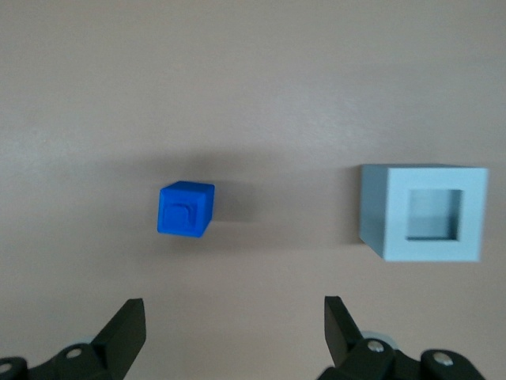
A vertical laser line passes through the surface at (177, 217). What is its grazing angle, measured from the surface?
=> 88 deg
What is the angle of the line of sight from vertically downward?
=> 7 deg
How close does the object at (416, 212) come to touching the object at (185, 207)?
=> 6.7 in
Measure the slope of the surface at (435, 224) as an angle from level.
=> 2 deg
